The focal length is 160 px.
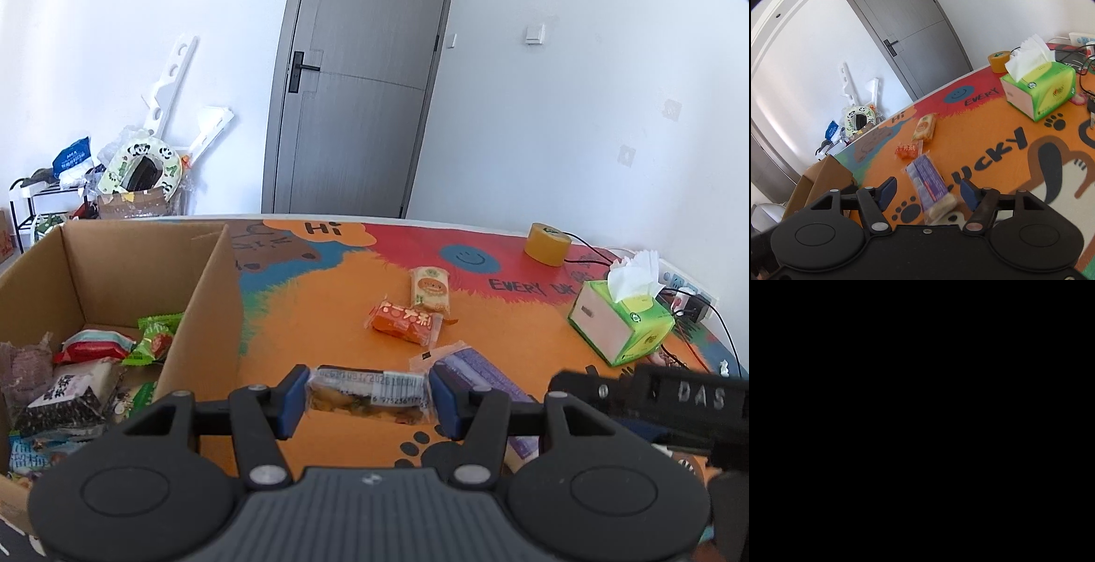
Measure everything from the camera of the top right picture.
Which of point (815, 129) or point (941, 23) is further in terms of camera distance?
point (815, 129)

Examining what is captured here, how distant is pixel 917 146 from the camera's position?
12.23 inches

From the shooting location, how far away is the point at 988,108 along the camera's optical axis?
0.315 metres

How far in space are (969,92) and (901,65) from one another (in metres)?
1.527

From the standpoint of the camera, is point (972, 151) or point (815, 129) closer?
point (972, 151)

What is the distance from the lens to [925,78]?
1.800 metres

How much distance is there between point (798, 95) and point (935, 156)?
229.0 cm

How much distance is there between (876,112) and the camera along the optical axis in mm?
1695

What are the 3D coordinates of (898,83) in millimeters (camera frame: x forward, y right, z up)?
(1785, -335, 685)

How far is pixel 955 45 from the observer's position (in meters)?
1.627

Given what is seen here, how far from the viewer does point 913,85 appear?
71.76 inches

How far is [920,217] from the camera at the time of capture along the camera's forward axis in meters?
0.207

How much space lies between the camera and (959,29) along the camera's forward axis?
1.376 m

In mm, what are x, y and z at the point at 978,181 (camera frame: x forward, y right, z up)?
(207, 69, -53)

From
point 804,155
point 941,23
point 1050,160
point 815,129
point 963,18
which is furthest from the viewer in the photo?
point 804,155

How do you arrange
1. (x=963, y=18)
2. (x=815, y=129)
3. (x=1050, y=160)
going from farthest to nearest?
(x=815, y=129) > (x=963, y=18) > (x=1050, y=160)

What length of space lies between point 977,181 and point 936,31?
6.048ft

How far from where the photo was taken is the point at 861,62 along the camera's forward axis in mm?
1573

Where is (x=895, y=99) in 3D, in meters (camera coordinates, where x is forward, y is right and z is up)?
(1.884, -0.388, 0.518)

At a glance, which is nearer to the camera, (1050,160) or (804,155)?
(1050,160)

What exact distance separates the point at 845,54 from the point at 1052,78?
1956mm

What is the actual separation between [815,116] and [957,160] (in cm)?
224.9

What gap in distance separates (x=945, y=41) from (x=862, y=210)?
6.390ft
